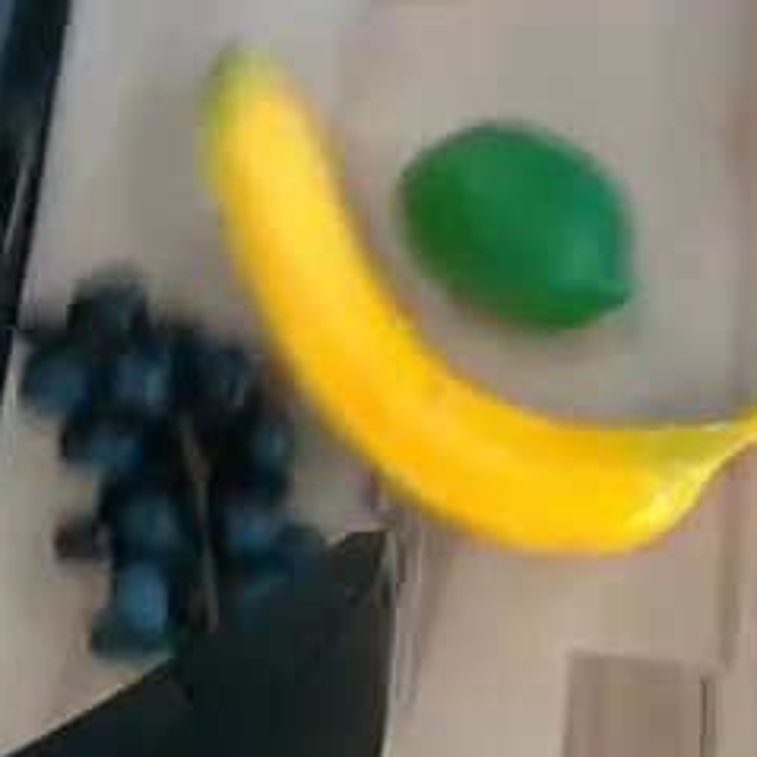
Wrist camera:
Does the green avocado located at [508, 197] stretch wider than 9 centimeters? no
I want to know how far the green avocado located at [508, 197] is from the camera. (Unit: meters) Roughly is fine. approx. 0.26 meters
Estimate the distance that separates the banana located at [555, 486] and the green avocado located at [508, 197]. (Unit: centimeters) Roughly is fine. approx. 7 centimeters
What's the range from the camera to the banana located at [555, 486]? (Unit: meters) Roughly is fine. approx. 0.26 meters
